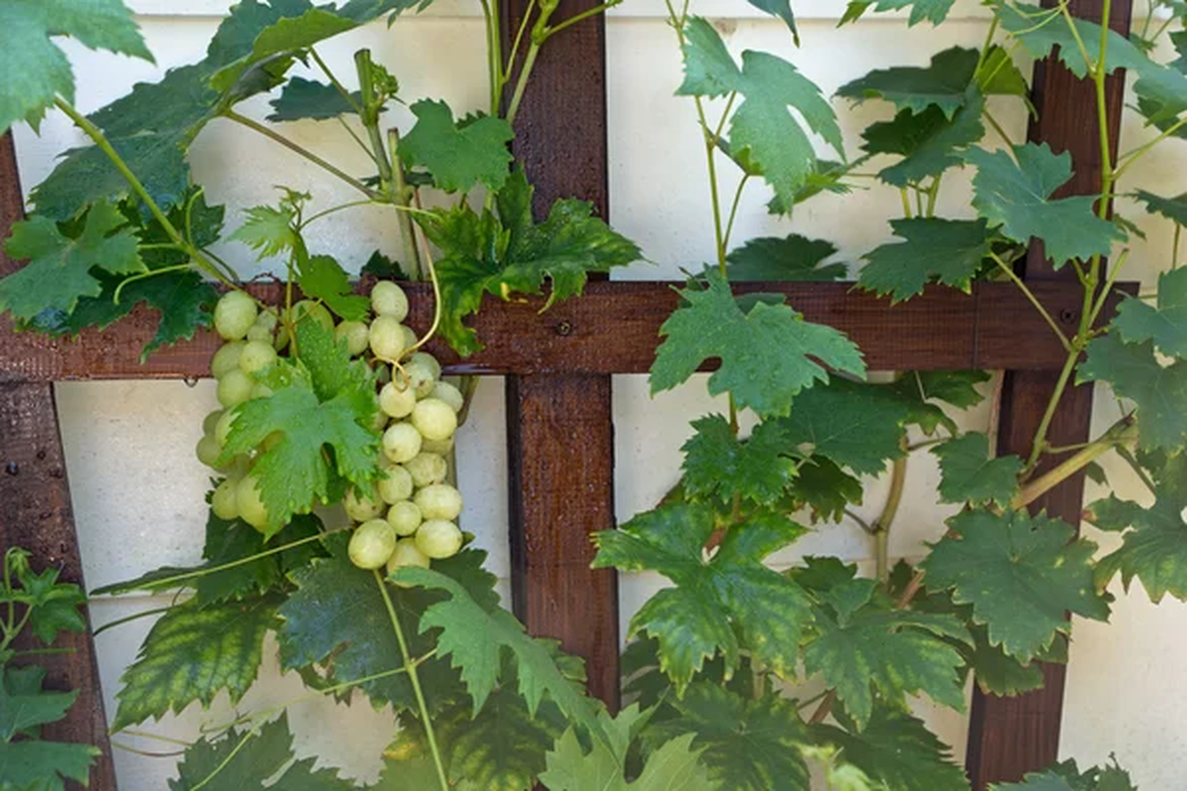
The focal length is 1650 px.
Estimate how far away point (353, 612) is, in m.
1.031
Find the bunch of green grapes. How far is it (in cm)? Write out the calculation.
Location: (400, 420)
Edges: (220, 301), (463, 538)
Size in the image = √((463 − 220)² + (538 − 301)²) = 339 px
Physical size ≈ 21.2 cm
Depth = focal length × physical size / size in the image = 1650 × 21.2 / 339 = 103.2 cm
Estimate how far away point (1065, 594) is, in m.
1.097
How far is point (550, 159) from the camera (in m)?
1.094
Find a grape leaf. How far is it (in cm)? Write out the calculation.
Location: (517, 254)
Edges: (438, 273), (628, 240)
Size in the image = √((628 − 438)² + (273 − 240)²) = 193 px
Physical size ≈ 12.4 cm
Depth = focal length × physical size / size in the image = 1650 × 12.4 / 193 = 106.0 cm
